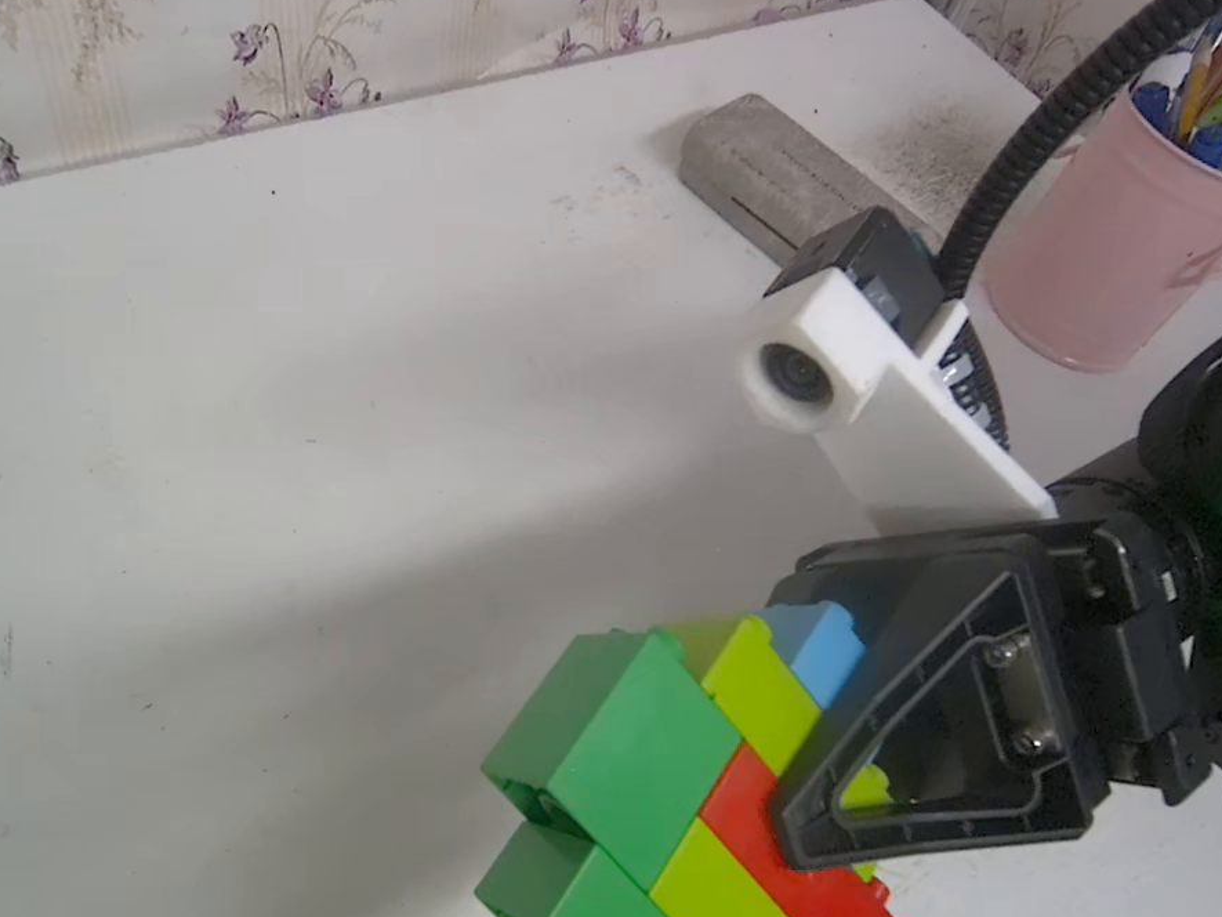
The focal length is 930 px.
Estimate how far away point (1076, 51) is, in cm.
73.6
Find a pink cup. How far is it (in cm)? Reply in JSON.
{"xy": [1145, 224], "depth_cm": 45.7}
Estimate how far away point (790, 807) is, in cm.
19.0
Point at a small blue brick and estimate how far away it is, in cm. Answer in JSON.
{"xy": [813, 631], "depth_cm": 20.3}
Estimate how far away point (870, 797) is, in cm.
20.7
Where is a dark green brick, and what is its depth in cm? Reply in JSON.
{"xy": [611, 758], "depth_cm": 17.8}
